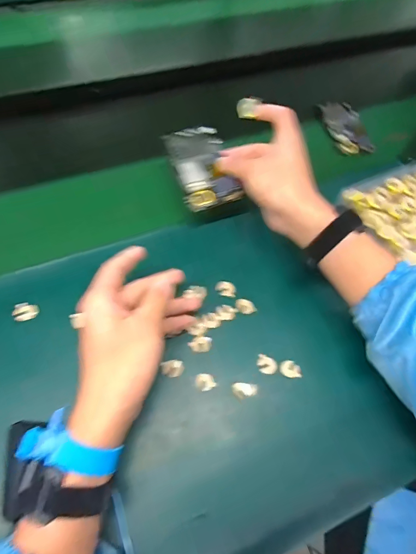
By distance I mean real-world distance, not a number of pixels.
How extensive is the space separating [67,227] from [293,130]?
409mm

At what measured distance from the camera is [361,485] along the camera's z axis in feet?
1.180

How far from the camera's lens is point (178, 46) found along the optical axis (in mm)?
826

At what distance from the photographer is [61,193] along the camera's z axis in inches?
23.82

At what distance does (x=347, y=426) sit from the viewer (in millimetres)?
377

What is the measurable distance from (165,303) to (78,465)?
0.475ft

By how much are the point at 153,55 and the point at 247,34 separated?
224mm

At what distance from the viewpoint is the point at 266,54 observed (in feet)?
2.547

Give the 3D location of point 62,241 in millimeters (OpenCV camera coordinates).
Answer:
(-249, -61, 603)

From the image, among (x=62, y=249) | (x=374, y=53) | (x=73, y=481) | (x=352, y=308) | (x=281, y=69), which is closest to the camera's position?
(x=73, y=481)

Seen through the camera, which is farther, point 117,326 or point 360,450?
point 360,450

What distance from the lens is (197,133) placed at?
0.467 meters

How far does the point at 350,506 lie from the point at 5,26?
3.476 feet

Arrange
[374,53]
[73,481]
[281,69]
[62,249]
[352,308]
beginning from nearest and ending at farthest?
[73,481] → [352,308] → [62,249] → [281,69] → [374,53]

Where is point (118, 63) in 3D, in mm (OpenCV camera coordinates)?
(-214, -512, 844)

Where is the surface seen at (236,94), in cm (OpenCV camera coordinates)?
(6.8, -43.7, 83.9)

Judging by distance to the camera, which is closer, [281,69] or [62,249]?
[62,249]

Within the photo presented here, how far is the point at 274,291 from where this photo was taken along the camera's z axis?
1.401 ft

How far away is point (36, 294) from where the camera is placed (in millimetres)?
425

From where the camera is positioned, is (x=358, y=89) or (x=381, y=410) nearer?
(x=381, y=410)

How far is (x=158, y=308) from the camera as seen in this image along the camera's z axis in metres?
0.314

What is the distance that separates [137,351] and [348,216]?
25.5 cm

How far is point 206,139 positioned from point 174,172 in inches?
2.89
